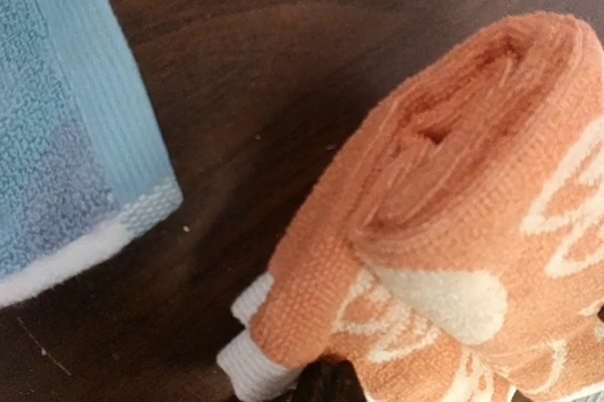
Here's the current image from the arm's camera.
1. To push the light blue spotted towel at pixel (64,176) aside, should the gripper travel along the left or right part of the frame?
(A) right
(B) left
(B) left
2. Which way should the gripper drift, left or right, to bump into the light blue spotted towel at pixel (64,176)?
(A) left
(B) right
(A) left
